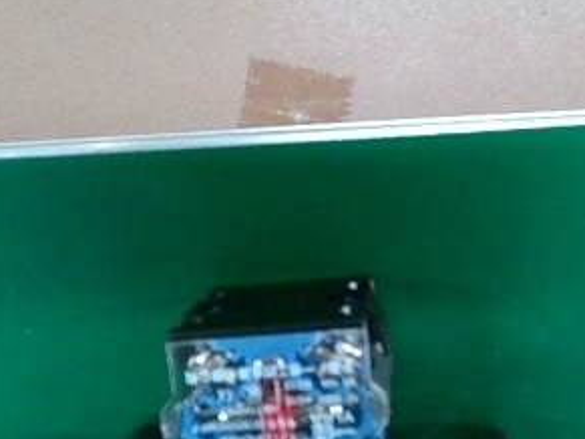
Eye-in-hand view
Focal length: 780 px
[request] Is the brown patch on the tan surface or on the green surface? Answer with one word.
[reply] Tan
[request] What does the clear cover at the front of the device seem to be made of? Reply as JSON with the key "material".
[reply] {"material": "plastic"}
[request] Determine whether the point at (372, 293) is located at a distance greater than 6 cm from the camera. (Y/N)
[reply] Y
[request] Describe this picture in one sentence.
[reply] A blurry close-up shows a black device with a blue, white and red face and a clear cover against a green surface, with a light brown surface bearing a strip of brown tape beyond a pale edge.
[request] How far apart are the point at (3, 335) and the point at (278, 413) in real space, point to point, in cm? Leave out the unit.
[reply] 6.6
